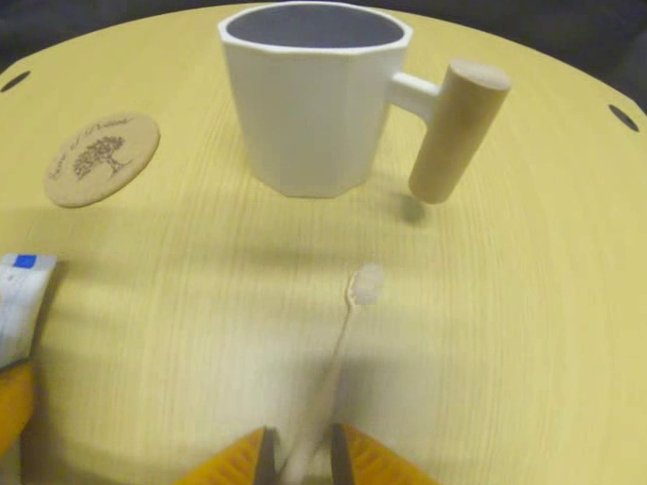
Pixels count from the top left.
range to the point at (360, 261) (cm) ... 17
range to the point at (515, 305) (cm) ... 17
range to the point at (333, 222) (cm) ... 18
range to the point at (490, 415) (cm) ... 14
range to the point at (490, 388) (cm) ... 15
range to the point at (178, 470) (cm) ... 12
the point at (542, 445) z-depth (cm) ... 13
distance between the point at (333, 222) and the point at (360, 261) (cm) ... 3
